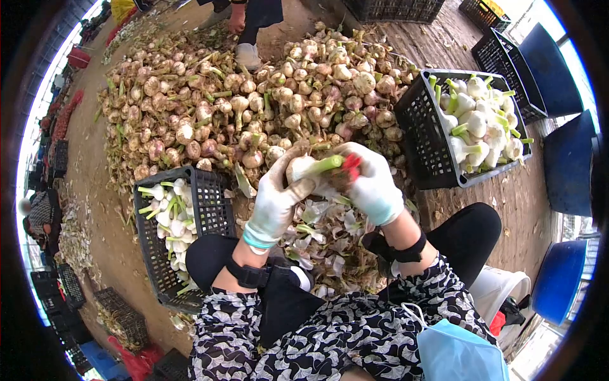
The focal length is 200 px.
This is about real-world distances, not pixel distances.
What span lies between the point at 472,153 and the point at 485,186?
1.183 feet

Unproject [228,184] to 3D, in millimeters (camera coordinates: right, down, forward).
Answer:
(-278, 6, 653)

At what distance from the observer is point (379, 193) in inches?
9.09

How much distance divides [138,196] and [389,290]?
806 mm

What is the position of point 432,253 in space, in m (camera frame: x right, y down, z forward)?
(0.194, 0.109, 0.244)

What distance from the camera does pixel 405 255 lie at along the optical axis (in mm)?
250

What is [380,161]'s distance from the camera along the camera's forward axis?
0.810ft

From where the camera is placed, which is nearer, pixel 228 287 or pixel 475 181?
pixel 228 287

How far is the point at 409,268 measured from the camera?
0.25 metres

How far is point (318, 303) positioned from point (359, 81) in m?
0.59

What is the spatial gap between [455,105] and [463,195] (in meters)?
0.34

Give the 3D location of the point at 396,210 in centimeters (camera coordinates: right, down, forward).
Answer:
(11.6, 3.6, 23.4)

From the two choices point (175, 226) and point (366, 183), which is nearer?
point (366, 183)

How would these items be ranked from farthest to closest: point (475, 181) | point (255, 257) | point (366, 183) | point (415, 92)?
1. point (415, 92)
2. point (475, 181)
3. point (255, 257)
4. point (366, 183)

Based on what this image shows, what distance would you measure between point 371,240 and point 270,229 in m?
0.16

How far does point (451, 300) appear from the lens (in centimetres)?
18.7

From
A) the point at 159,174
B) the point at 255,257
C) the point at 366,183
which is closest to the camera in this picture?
the point at 366,183

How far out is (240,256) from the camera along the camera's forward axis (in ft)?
0.86

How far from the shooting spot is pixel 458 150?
1.119ft

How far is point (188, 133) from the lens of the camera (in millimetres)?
507

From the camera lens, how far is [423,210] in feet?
1.87

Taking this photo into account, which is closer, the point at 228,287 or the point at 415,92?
the point at 228,287

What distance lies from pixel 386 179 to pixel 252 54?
712mm
